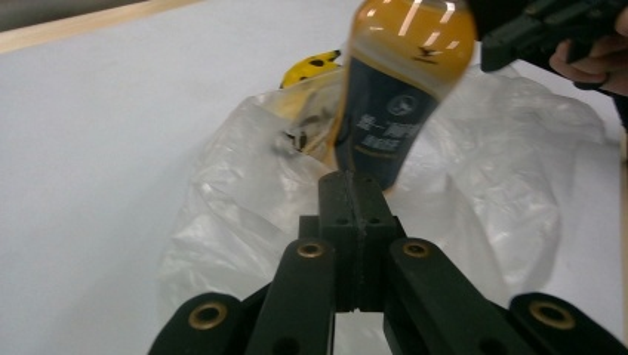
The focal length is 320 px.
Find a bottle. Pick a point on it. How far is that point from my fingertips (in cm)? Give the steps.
Where the fingertips would meet: pixel (341, 199), depth ~ 11.4 cm
Bottle: pixel (403, 82), depth ~ 14.5 cm
Ahead = object depth - fingertip depth = 14.5 - 11.4 = 3.1 cm
Right of the fingertips ~ 3.1 cm
Down from the fingertips ~ -5.1 cm
Straight-line distance = sqrt(ahead**2 + right**2 + down**2) = sqrt(3.1**2 + 3.1**2 + (-5.1)**2) = 6.7 cm
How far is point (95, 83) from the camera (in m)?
0.27
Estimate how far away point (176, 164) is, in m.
0.23
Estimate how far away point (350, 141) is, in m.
0.18
